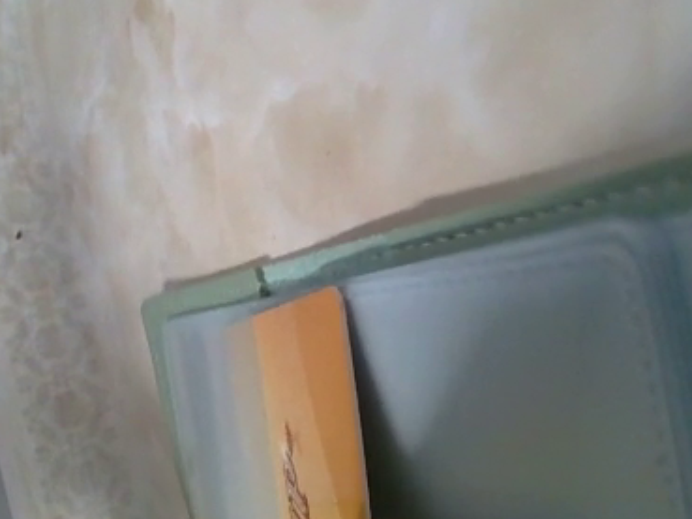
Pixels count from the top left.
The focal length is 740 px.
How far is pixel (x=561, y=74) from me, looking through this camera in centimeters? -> 7.5
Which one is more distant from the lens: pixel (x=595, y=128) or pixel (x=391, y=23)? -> pixel (x=391, y=23)
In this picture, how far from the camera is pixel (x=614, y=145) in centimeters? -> 7.1
